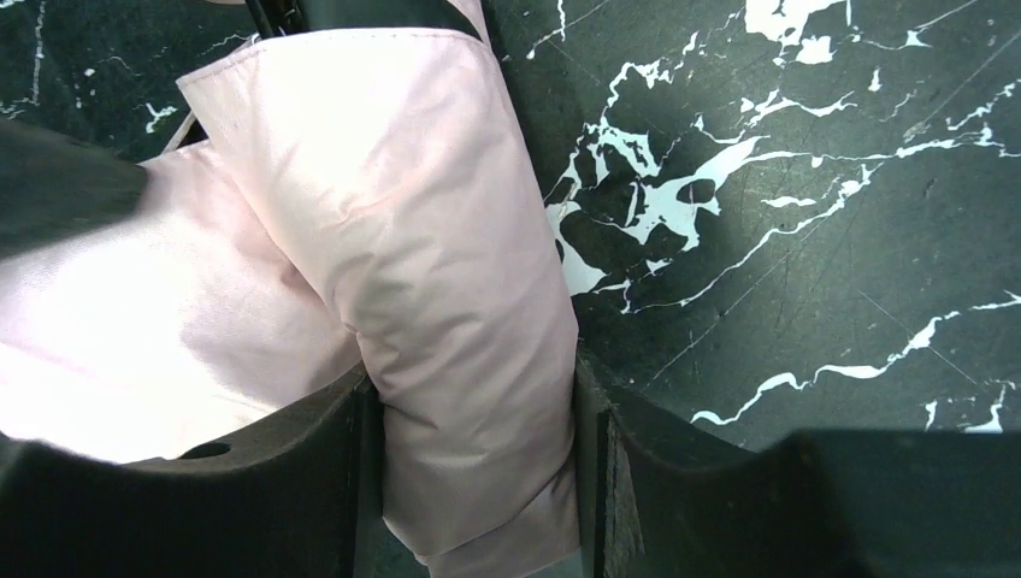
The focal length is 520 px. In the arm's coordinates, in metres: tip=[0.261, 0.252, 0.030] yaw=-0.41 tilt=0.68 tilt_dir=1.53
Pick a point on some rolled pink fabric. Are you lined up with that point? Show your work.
Rolled pink fabric: pixel (409, 217)
Going straight down, the gripper lands at: (483, 356)
Gap right in the picture ≈ 0.000 m
Gap up in the picture ≈ 0.043 m
Picture right, in the arm's axes = (cos(yaw), sin(yaw)) = (cos(-0.41), sin(-0.41)) = (0.917, -0.399)
Picture up, in the arm's axes = (-sin(yaw), cos(yaw)) = (0.399, 0.917)
Move = gap right × picture right + gap up × picture up = 0.000 × (0.917, -0.399) + 0.043 × (0.399, 0.917) = (0.017, 0.039) m
Target = tip + move = (0.261, 0.252) + (0.017, 0.039) = (0.278, 0.291) m
Distance to move = √(0.017² + 0.039²) = 0.043 m
Lined up (within 0.02 m)? 0.043 ≥ 0.02, so no
